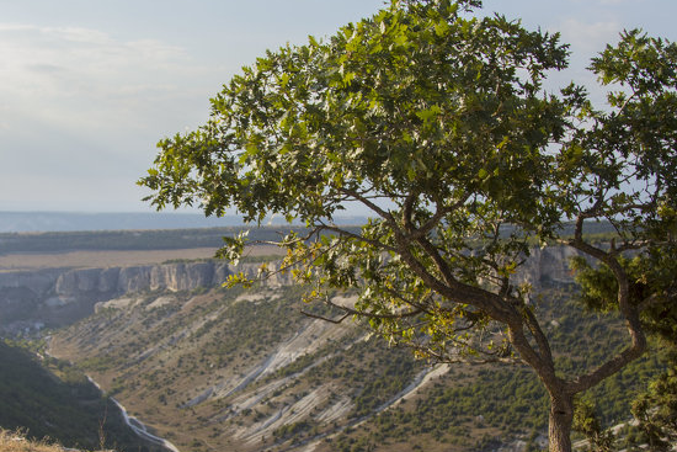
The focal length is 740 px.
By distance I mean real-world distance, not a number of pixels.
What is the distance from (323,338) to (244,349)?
8983mm

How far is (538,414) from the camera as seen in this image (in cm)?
4049

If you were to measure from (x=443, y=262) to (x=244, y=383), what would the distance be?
54.2 m

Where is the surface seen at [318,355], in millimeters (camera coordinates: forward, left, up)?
(59522, 1786, -10497)

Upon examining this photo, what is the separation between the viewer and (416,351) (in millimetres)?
10194

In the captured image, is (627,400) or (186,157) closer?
(186,157)

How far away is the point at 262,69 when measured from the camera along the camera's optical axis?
823 centimetres

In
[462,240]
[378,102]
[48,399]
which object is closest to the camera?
[378,102]

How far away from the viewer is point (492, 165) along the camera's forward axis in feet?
23.5

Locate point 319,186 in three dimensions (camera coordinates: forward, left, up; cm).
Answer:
(774, 22, 40)

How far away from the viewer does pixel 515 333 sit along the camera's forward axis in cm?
931

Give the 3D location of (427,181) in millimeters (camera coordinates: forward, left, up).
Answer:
(7676, -859, 429)

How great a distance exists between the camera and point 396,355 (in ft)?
176

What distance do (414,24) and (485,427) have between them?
1430 inches

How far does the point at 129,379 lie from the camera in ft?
229

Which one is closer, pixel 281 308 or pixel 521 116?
pixel 521 116

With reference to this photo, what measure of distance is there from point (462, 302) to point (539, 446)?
103 feet

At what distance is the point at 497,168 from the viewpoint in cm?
715

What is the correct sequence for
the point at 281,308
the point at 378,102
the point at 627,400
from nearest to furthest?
1. the point at 378,102
2. the point at 627,400
3. the point at 281,308

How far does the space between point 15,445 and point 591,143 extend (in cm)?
1002

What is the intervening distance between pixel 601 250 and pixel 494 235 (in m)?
1.24

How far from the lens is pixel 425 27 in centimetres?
768
